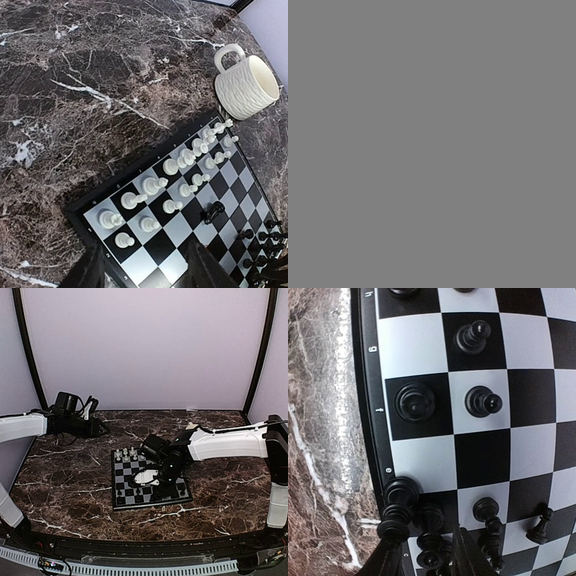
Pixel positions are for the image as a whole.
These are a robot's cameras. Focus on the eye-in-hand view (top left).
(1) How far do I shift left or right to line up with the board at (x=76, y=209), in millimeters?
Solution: 65 to the left
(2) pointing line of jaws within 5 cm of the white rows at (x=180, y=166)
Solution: No.
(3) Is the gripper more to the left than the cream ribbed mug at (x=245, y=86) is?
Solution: Yes.
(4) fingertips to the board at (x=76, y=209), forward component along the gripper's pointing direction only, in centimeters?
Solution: 9.7
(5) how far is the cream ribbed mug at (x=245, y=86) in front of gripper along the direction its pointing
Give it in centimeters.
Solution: 28.7
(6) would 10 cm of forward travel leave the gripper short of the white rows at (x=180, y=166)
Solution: Yes.
